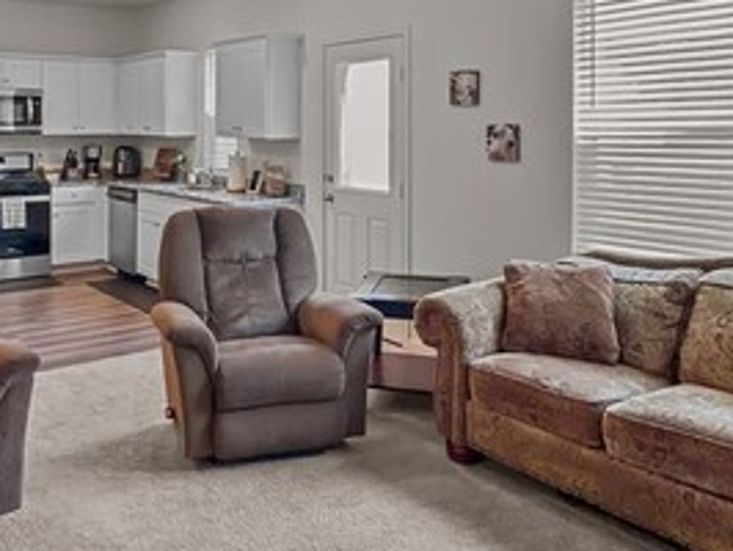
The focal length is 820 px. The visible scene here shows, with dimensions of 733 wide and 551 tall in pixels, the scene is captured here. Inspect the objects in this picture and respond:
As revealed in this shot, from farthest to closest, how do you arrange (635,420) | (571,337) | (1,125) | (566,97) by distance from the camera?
(1,125), (566,97), (571,337), (635,420)

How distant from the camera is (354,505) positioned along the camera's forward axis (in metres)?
3.27

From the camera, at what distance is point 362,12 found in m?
5.72

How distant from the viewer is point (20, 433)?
116 inches

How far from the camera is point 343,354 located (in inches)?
147

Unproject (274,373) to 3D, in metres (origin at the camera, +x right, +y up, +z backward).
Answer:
(-0.41, -0.41, -3.54)

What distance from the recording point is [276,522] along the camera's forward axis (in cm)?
311

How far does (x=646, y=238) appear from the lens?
4.38m

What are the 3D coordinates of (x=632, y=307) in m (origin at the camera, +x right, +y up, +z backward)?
(1.11, -0.12, -3.72)

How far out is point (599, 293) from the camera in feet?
12.3

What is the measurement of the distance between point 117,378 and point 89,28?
5.10 metres

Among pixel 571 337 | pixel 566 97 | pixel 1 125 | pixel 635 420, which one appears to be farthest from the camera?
pixel 1 125

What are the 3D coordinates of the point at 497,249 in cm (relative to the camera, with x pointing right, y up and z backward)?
(74, 17, -501)

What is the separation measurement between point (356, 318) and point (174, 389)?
87 cm

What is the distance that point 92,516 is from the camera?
10.1ft

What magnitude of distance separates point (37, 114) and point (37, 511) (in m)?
5.77

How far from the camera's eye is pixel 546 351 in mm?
3744

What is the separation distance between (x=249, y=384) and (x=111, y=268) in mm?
5202

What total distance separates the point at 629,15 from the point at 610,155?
2.36 ft

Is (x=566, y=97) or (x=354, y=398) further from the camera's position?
(x=566, y=97)

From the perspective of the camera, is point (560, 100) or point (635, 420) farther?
point (560, 100)

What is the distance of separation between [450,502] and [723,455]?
3.32 ft

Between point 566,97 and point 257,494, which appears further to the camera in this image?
point 566,97
